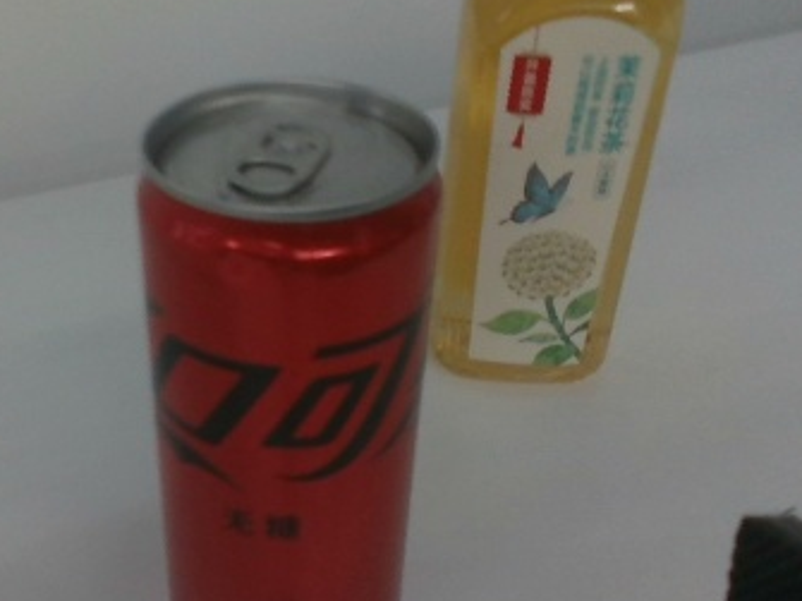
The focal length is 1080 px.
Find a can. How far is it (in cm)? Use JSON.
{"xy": [290, 187], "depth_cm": 19.1}
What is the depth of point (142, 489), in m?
0.347
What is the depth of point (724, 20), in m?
0.690
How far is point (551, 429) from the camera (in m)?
0.369
